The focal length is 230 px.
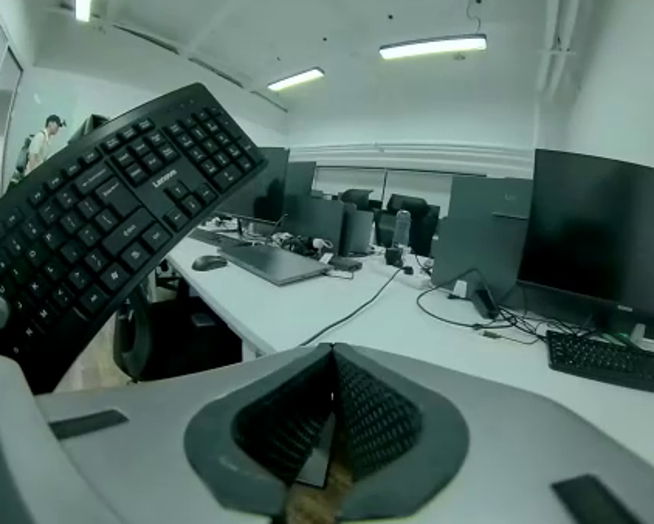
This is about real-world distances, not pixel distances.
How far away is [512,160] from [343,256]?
3.07m

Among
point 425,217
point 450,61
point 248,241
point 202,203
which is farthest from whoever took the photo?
point 450,61

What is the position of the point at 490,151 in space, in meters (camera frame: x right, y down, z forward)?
(2.162, -1.401, 2.469)

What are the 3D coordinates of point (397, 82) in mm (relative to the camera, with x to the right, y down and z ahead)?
(1097, -2739, 2895)

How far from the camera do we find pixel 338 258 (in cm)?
94.3

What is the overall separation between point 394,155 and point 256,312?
12.246 ft

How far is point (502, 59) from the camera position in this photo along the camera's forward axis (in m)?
1.82

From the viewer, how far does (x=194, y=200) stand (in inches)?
8.03

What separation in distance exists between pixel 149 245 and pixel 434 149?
11.957 feet

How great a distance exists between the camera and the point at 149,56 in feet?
7.65

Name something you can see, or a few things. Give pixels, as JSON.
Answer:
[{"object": "keyboard", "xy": [106, 219]}]

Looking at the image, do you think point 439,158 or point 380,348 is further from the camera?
point 439,158

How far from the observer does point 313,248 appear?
0.98 meters

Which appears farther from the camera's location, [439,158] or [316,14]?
[439,158]

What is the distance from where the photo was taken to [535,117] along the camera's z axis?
1959 mm

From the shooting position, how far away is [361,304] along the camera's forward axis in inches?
23.35

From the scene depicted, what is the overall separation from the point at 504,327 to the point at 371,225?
0.77m

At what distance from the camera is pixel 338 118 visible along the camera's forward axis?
3759mm
